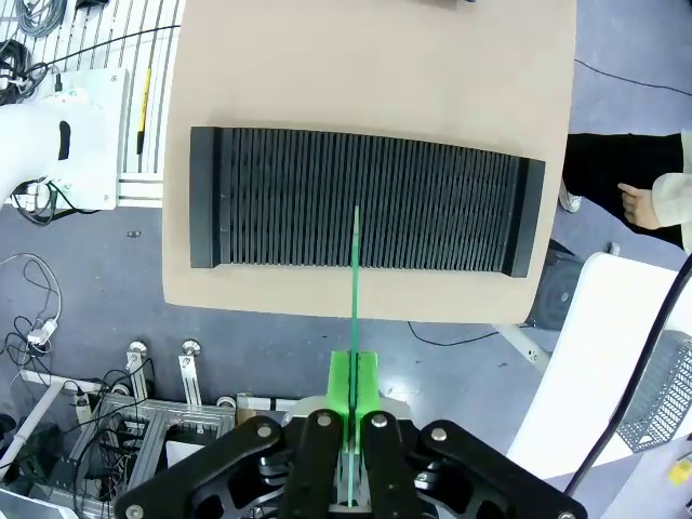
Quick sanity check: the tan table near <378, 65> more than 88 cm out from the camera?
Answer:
no
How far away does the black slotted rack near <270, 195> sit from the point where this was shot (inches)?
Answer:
19.1 in
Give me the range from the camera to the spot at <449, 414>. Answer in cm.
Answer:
186.4 cm
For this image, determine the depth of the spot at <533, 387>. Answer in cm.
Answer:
191.1 cm
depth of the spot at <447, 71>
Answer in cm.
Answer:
48.3 cm
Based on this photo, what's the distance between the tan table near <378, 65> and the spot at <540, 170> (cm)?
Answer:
27.2 cm
